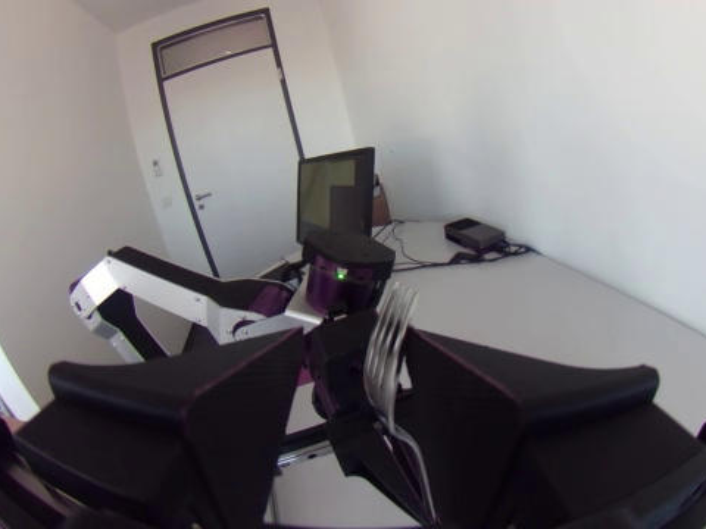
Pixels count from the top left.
Between the spot at (258, 105) and the spot at (542, 15), which is nearer the lens?
spot at (542, 15)
please estimate depth for the spot at (156, 366)
Give it in metres.
0.062
What distance separates the spot at (137, 97) from the camera in metres?
2.130
Find the real distance, not the image one, between the spot at (542, 15) and the spot at (258, 105). Give it in metres.
2.325
Could you estimate how far the spot at (511, 325) is from the camera in metres?
0.700
